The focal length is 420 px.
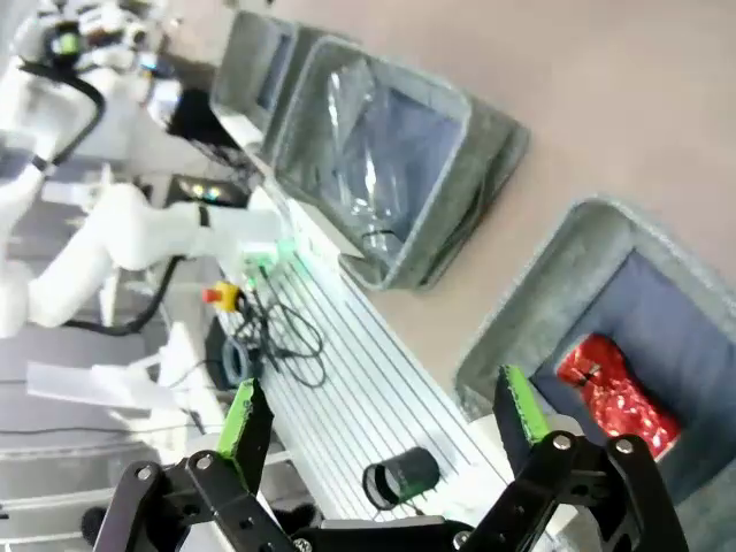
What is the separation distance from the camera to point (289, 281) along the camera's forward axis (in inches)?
36.14

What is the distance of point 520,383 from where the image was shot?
13.0 centimetres

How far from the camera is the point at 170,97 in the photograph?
5.150 feet

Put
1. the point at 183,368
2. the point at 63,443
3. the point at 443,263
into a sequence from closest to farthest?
the point at 443,263 < the point at 183,368 < the point at 63,443

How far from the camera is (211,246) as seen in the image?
88.5cm

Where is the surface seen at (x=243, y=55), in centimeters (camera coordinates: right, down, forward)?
(-25.4, -46.3, 73.9)

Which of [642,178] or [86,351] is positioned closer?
[642,178]

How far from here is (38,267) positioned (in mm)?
3472

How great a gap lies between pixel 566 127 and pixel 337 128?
0.33 meters

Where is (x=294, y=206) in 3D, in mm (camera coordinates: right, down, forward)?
(-97, -103, 543)

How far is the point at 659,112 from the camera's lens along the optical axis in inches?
11.67

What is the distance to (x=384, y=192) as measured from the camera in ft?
1.75

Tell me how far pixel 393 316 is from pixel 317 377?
0.38 metres

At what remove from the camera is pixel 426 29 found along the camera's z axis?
1.617ft

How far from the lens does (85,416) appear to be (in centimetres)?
254.8

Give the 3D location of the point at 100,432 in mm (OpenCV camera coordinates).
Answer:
(-1971, 1094, 2515)

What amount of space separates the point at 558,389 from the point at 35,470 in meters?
3.25

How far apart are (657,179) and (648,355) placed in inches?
6.13

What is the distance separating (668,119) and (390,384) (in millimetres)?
581

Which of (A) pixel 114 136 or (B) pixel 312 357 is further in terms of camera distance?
(A) pixel 114 136

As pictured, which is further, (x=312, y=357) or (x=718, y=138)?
(x=312, y=357)

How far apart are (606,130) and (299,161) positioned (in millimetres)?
414

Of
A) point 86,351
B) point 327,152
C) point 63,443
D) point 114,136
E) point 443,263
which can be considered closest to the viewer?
point 443,263
